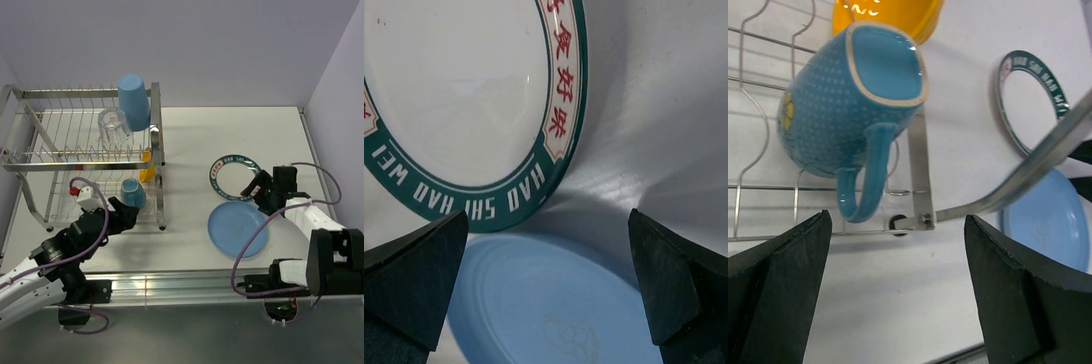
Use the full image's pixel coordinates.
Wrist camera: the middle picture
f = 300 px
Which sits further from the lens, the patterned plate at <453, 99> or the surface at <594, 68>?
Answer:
the patterned plate at <453, 99>
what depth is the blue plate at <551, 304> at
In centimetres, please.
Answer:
approximately 21 centimetres
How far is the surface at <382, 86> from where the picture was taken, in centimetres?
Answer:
approximately 21 centimetres
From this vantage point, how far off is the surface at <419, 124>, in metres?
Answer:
approximately 0.21 metres
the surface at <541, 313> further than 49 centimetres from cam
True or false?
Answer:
false
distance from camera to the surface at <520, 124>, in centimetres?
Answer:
approximately 16 centimetres
